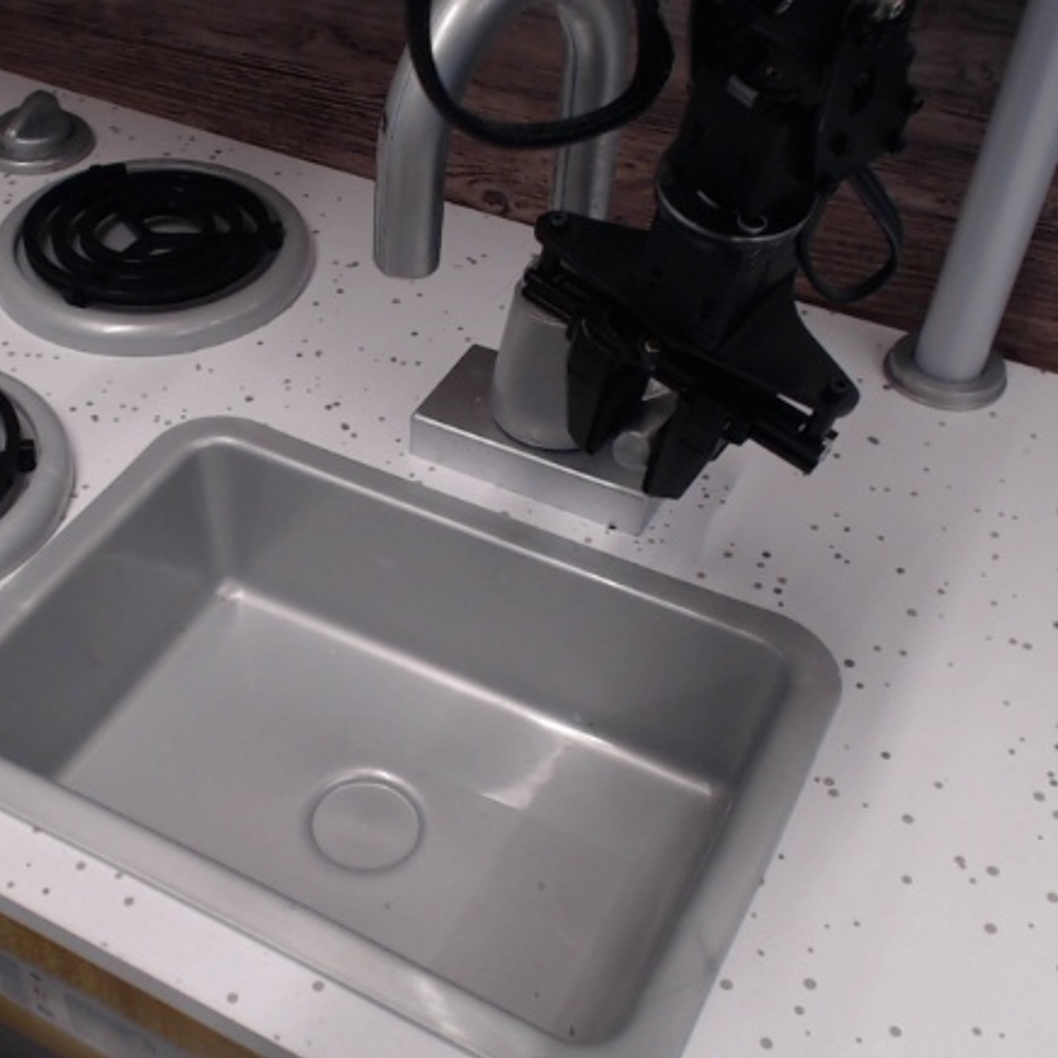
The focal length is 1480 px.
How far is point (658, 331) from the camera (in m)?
0.402
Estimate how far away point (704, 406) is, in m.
0.409
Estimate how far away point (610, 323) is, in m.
0.421
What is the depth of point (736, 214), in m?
0.361
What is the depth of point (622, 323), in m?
0.425
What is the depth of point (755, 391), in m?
0.413
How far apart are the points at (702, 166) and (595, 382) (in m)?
0.084
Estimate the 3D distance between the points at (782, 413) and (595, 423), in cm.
6.0
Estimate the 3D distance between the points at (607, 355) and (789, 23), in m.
0.136
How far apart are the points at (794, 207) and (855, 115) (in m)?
0.034
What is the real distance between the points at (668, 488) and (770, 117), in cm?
13.1
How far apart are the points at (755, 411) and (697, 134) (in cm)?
8.6
